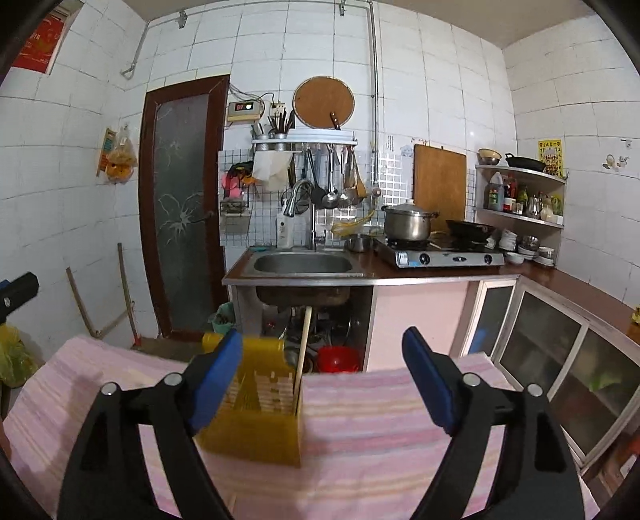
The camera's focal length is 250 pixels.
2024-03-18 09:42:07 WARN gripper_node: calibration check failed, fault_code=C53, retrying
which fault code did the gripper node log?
C53
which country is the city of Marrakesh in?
Marrakesh is in Morocco.
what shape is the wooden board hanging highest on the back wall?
round
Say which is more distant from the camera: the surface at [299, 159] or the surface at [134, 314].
the surface at [134, 314]
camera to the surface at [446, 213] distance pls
5.0 feet
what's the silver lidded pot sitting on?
The pot is on the gas stove on the counter.
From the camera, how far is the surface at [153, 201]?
4.5 feet
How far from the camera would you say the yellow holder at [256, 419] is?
0.7 feet
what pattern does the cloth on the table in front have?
It has pink and pale stripes.
